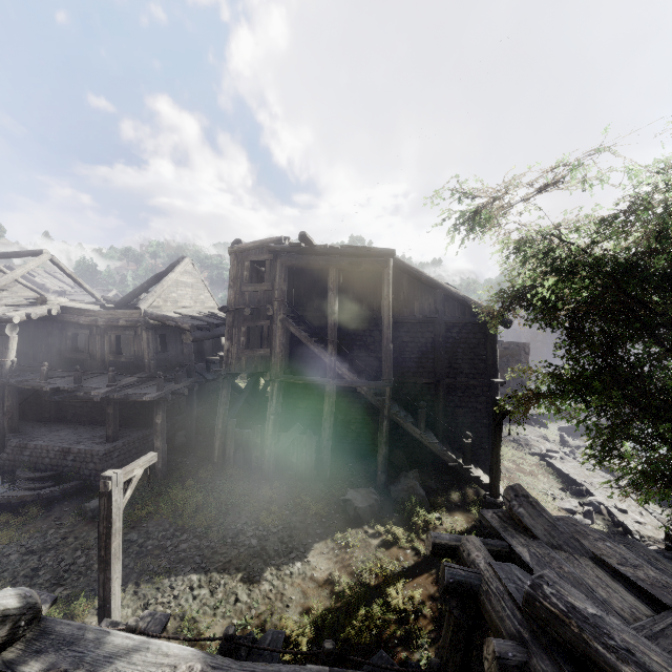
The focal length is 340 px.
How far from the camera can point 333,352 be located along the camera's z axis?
14.0m

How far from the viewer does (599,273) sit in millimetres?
6598

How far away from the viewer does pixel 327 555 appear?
10555mm

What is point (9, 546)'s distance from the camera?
10438 mm

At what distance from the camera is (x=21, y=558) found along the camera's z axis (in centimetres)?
1005

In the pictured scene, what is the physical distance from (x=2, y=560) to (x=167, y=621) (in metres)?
8.08

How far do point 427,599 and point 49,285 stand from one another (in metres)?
55.6

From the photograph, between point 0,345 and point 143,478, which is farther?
point 0,345

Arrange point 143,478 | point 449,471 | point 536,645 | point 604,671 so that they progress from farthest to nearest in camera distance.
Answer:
1. point 449,471
2. point 143,478
3. point 536,645
4. point 604,671

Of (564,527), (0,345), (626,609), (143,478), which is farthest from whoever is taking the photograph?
(0,345)

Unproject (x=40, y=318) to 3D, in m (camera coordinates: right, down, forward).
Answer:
(-14.50, -0.85, 16.48)

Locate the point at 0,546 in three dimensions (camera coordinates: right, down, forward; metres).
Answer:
(-10.35, 6.50, 10.37)

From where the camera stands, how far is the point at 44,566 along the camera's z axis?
32.2ft

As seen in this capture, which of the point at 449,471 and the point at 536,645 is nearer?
the point at 536,645

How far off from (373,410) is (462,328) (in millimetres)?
5733

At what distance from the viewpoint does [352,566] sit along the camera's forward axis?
1024 centimetres

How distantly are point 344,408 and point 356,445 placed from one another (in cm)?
187

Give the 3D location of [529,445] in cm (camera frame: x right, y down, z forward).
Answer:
(1195, 677, 2072)

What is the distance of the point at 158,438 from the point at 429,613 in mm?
11187

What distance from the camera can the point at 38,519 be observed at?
37.6ft

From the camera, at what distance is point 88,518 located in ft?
37.9

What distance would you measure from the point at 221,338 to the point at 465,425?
17.3m

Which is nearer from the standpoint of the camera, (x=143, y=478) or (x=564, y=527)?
(x=564, y=527)
